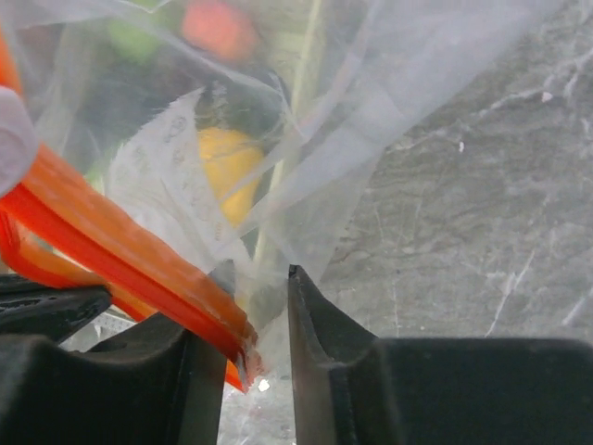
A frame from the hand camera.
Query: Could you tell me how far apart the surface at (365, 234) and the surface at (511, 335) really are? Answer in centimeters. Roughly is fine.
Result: The surface at (365, 234) and the surface at (511, 335) are 14 cm apart.
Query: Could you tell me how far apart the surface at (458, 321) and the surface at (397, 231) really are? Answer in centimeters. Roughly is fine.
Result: The surface at (458, 321) and the surface at (397, 231) are 9 cm apart.
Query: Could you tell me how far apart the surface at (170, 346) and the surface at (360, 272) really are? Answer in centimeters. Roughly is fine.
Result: The surface at (170, 346) and the surface at (360, 272) are 28 cm apart.
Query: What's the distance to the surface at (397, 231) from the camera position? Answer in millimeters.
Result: From the lens, the surface at (397, 231) is about 342 mm away.
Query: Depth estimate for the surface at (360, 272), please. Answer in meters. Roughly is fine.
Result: The depth of the surface at (360, 272) is 0.34 m.
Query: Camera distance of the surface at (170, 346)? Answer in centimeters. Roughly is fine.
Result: The surface at (170, 346) is at a depth of 7 cm.
